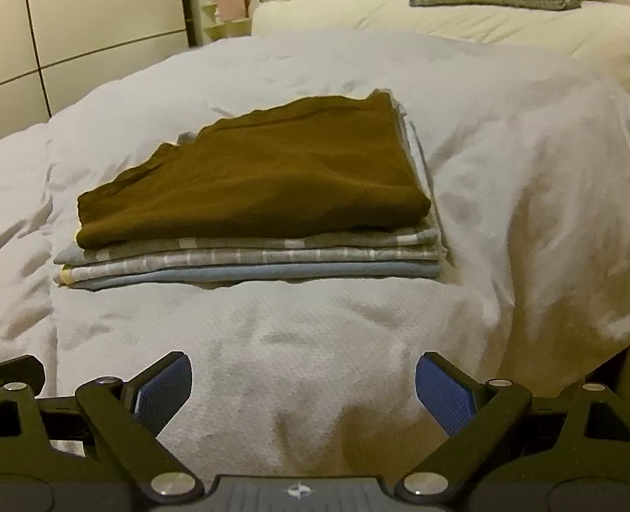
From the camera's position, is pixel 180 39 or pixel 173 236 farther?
pixel 180 39

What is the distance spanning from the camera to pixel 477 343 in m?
0.276

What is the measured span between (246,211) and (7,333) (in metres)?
0.208

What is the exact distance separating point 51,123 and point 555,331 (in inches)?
51.15

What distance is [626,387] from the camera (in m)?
0.559

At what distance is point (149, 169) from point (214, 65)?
465 mm

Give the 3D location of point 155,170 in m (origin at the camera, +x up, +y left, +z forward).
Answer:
(0.091, 0.170, 0.421)

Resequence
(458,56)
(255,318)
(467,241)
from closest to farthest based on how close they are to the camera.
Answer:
1. (255,318)
2. (467,241)
3. (458,56)

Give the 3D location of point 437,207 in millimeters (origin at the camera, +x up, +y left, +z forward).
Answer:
(42, -106, 353)

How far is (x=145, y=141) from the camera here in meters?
0.524

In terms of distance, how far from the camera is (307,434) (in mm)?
213

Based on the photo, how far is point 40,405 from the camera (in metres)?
0.076

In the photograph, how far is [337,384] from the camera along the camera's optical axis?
23.1 centimetres

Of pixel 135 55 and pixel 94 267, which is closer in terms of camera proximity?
pixel 94 267

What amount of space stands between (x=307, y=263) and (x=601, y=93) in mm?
530

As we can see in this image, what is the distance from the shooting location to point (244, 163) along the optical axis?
36.6cm

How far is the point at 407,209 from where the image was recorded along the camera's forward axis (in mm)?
286

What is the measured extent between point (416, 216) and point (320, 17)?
1.159 m

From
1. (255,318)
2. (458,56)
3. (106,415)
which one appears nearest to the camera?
(106,415)

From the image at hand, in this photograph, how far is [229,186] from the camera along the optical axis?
31.8 centimetres

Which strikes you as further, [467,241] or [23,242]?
[23,242]

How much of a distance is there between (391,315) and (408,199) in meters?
0.081

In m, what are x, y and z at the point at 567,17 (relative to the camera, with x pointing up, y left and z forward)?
(0.459, -0.488, 0.607)
